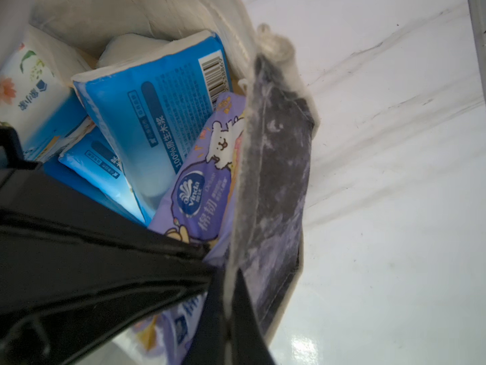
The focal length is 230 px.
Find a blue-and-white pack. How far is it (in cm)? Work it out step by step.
Pixel: (149, 99)
Edge pixels: (111, 146), (231, 86)
Size in the image = √((231 - 111)² + (146 - 86)²) = 134 px
True size ≈ 8.9 cm
Distance from the camera = focal length × true size / size in the image = 230 × 8.9 / 134 = 15.3 cm
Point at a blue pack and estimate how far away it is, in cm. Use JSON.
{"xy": [91, 158], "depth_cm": 20.0}
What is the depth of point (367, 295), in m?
0.302
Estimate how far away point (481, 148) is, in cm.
30.9
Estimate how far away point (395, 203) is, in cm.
31.5
